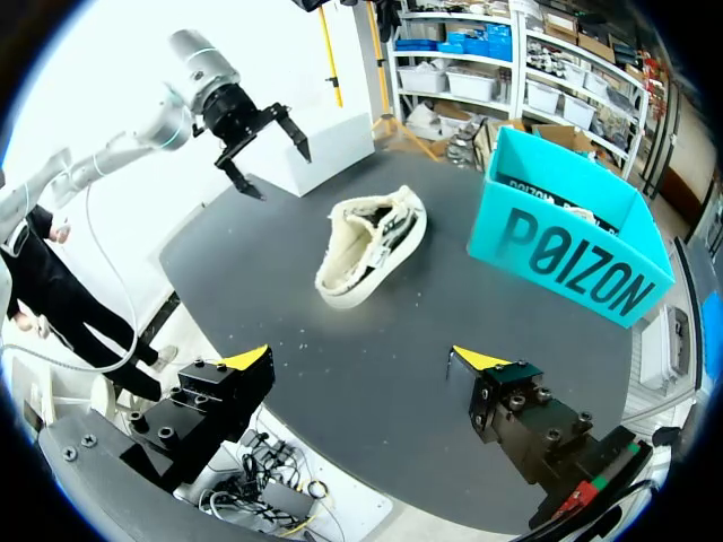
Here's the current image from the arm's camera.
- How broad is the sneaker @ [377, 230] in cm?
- approximately 13.3 cm
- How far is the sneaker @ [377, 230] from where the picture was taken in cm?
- approximately 32.9 cm
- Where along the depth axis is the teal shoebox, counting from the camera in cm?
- approximately 30.6 cm
